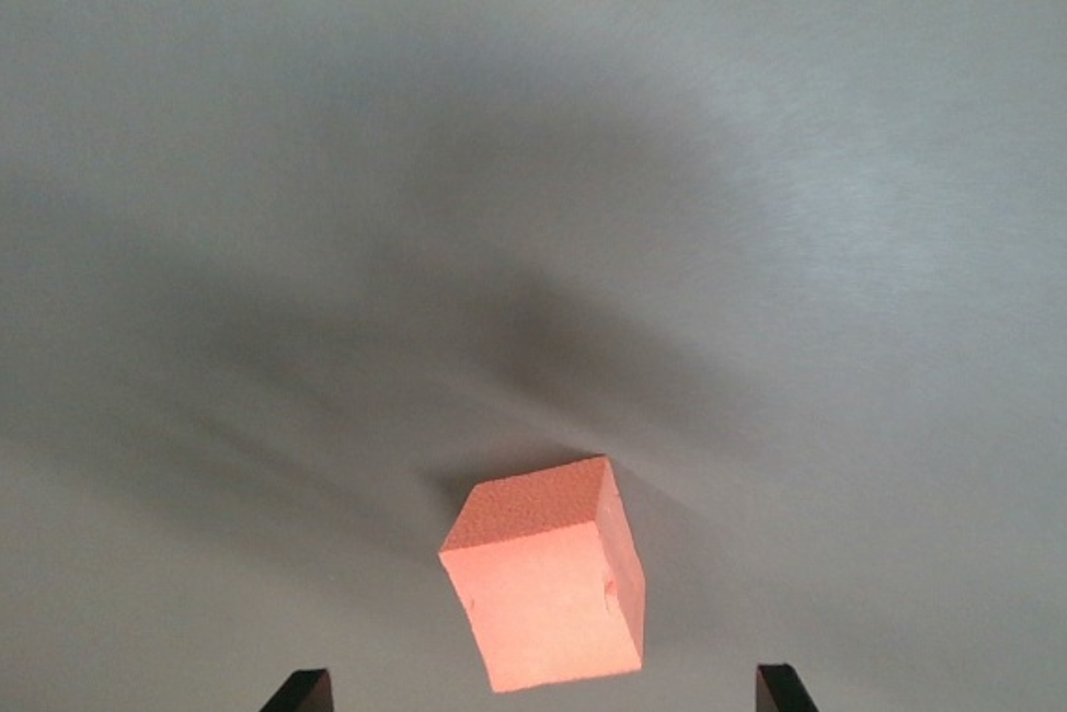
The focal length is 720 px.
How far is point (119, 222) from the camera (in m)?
0.30
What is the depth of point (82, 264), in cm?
30.6
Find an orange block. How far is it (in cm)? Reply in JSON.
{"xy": [538, 554], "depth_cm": 24.6}
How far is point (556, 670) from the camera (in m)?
0.26
